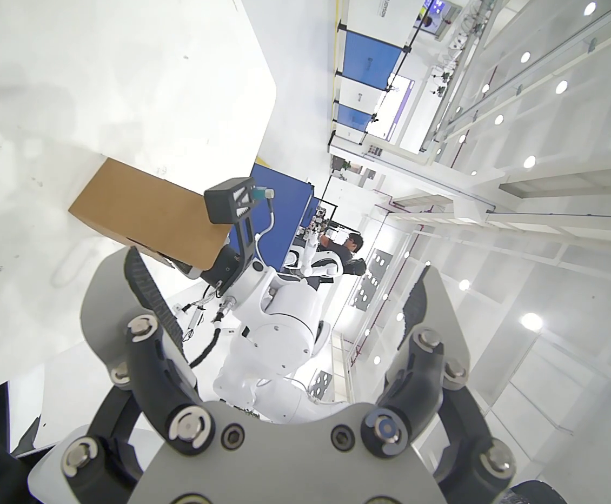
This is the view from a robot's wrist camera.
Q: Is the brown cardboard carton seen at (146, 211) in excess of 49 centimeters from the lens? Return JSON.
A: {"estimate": false}
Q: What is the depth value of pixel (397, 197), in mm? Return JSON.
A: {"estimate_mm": 8738}
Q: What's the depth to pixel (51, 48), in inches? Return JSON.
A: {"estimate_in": 7.5}
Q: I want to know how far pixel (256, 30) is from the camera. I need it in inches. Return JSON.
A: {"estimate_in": 69.6}
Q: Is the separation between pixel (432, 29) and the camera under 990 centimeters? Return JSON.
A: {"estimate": true}
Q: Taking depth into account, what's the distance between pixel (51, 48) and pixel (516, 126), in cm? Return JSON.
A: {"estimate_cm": 961.9}
